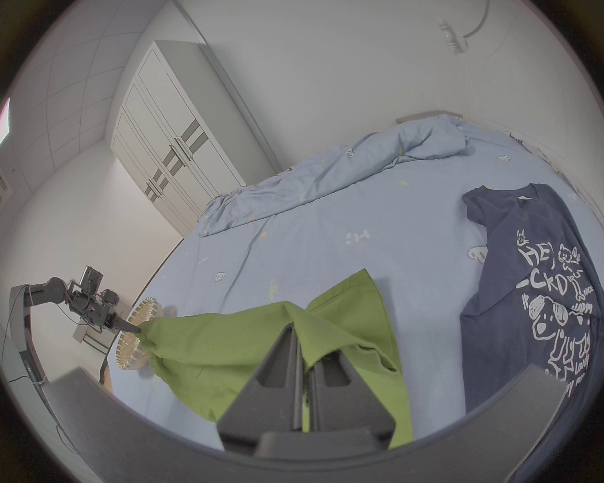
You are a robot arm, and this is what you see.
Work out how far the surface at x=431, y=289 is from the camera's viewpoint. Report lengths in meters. About 0.181 meters.
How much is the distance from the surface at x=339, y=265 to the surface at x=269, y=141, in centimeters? About 153.2 centimeters.
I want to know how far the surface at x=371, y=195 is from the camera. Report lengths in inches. About 15.9 inches.
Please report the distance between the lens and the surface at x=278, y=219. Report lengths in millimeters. About 555 millimeters.
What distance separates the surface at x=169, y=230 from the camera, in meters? About 2.773 meters.
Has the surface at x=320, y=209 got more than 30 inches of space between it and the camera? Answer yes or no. No.
